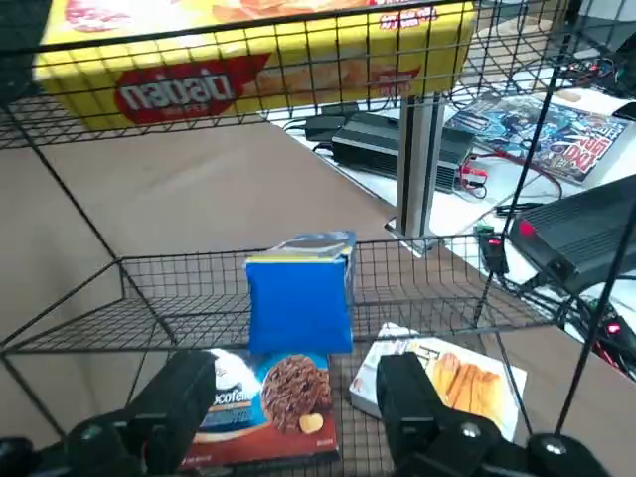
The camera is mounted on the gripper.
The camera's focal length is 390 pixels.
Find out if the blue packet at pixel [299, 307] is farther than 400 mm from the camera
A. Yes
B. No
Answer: B
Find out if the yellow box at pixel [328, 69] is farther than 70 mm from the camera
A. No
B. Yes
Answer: B
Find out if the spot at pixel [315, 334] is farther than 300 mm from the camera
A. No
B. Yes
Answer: A
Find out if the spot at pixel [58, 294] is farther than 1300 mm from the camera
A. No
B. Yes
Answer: A
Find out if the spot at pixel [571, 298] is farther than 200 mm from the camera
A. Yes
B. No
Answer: A
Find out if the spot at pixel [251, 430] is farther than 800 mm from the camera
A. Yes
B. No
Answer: B
